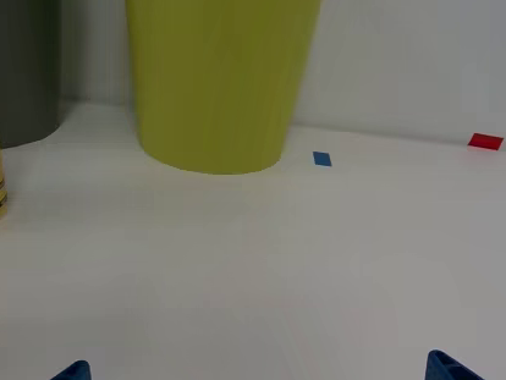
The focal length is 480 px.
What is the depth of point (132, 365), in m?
0.26
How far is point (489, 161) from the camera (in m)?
0.61
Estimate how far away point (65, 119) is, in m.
0.54
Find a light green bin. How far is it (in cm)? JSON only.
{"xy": [221, 18], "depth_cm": 38.9}
